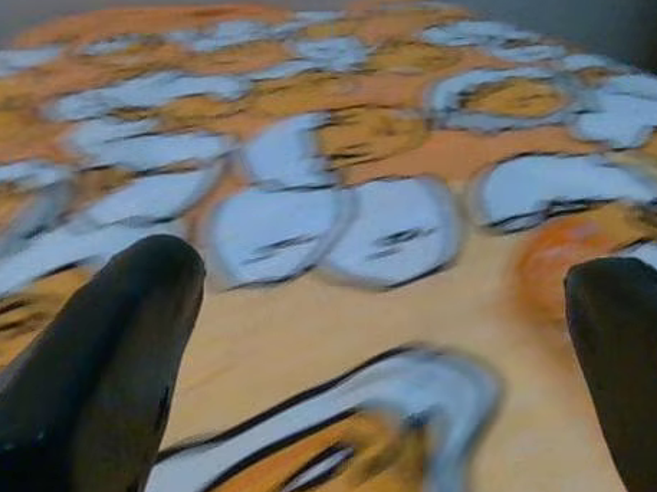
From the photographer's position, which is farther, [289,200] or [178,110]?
[178,110]

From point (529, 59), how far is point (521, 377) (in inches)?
22.91

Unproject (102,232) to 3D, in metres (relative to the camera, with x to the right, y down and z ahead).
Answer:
(-0.171, -0.010, 0.441)

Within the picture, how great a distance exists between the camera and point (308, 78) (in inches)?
29.78

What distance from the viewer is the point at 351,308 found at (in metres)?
0.34

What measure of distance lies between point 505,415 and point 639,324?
0.649 ft

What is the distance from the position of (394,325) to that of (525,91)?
0.42 metres

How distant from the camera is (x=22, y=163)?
1.878 feet

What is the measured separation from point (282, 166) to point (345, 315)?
223mm

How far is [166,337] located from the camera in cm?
8.7

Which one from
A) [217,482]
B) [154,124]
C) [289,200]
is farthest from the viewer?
[154,124]

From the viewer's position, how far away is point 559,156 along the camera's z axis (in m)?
0.48

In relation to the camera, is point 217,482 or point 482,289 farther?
point 482,289

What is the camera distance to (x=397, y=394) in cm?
27.5

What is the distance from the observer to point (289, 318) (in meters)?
0.33

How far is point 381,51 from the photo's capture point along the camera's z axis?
0.83 meters

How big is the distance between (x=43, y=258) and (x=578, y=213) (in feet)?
1.24

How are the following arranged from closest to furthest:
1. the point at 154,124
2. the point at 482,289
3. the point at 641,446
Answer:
the point at 641,446 → the point at 482,289 → the point at 154,124

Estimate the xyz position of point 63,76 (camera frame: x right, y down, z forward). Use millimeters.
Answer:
(-392, -250, 848)

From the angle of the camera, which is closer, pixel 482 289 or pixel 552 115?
pixel 482 289

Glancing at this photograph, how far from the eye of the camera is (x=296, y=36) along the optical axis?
0.93 m

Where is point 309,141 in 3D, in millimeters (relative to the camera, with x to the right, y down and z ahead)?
(-18, -100, 558)

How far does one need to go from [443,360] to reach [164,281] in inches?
8.91
